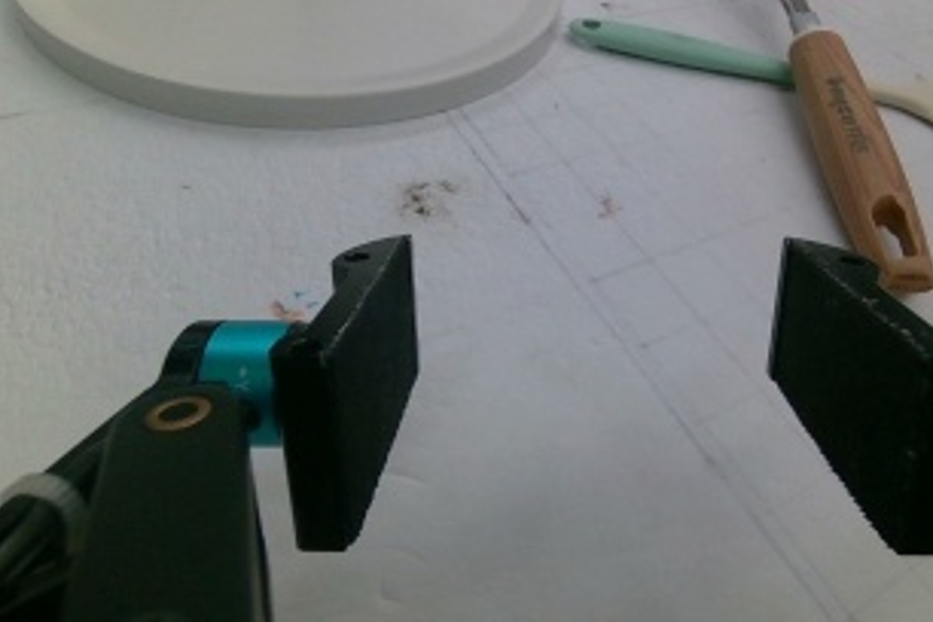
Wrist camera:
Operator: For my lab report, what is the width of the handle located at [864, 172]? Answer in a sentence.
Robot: I'd say 1.0 inches.
